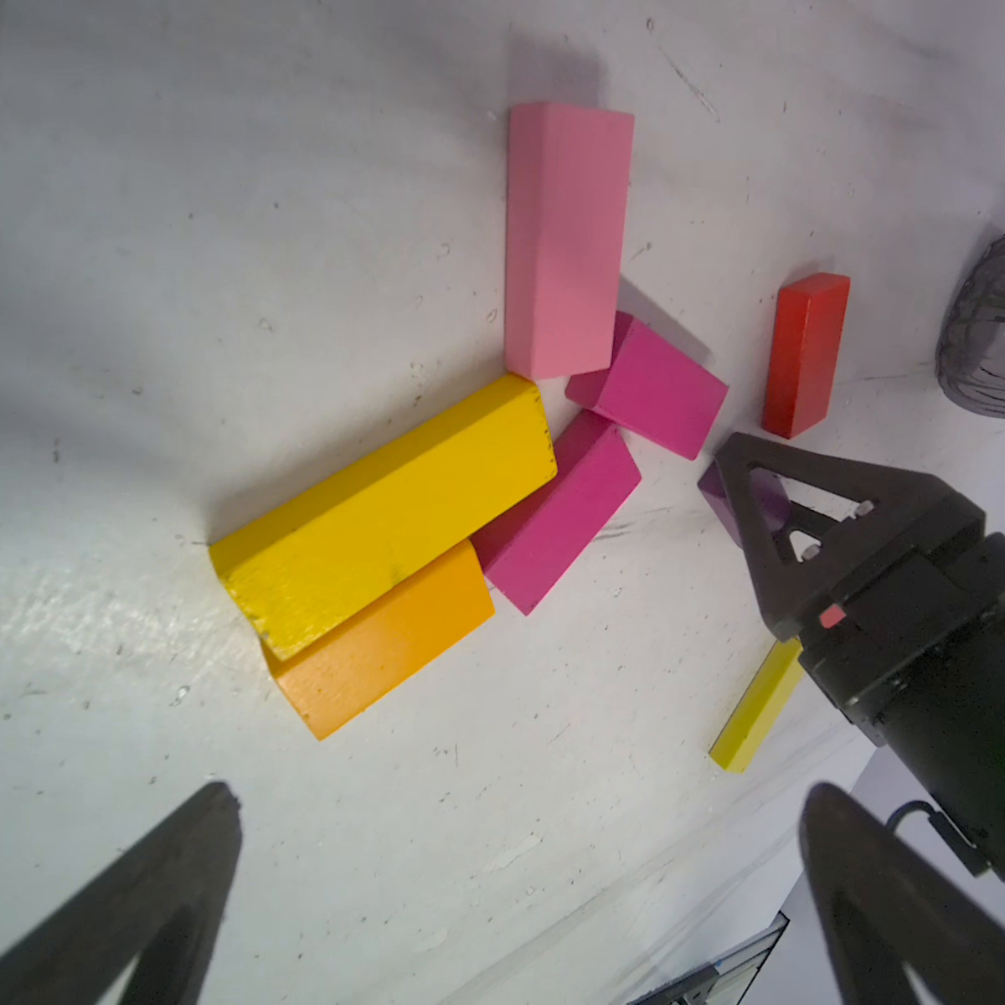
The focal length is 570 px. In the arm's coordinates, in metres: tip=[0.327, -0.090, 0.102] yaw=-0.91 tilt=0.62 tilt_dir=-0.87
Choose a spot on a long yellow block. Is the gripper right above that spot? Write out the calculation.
Long yellow block: pixel (382, 512)
Going straight down, the gripper lands at: (369, 602)
Offset right in the picture ≈ 0.006 m
Offset up in the picture ≈ 0.023 m
Picture right, in the arm's axes = (cos(yaw), sin(yaw)) = (cos(-0.91), sin(-0.91)) = (0.614, -0.790)
Picture up, in the arm's axes = (-sin(yaw), cos(yaw)) = (0.790, 0.614)
Move = offset right × picture right + offset up × picture up = 0.006 × (0.614, -0.790) + 0.023 × (0.790, 0.614) = (0.022, 0.009) m
Target = tip + move = (0.327, -0.090) + (0.022, 0.009) = (0.349, -0.081) m
Distance to move = √(0.022² + 0.009²) = 0.024 m
Lined up (within 0.02 m)? 0.024 ≥ 0.02, so no
